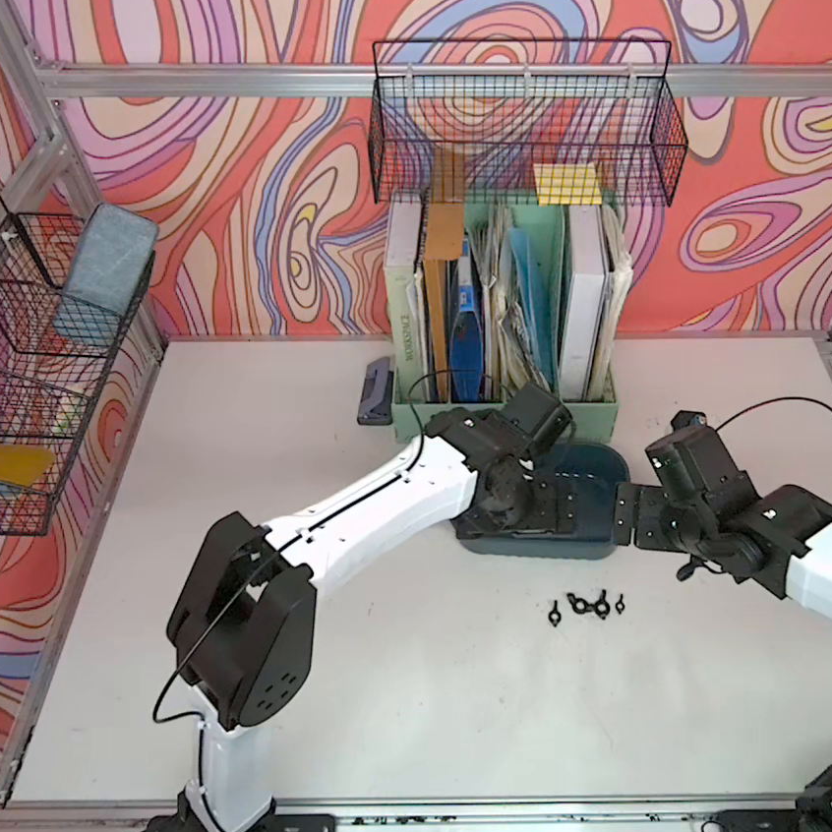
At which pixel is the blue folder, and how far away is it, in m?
(467, 337), 0.978 m
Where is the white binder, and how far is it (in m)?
(585, 269), 0.938 m
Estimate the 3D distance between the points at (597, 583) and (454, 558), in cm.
19.2
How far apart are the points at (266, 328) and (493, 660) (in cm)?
69.0
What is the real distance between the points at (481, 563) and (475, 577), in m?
0.022
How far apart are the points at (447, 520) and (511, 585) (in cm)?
38.4
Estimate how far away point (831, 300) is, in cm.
122.5
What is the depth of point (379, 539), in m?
0.536
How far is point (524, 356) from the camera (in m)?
0.985
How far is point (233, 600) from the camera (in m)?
0.465
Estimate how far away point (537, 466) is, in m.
0.714
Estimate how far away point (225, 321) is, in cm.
123.3
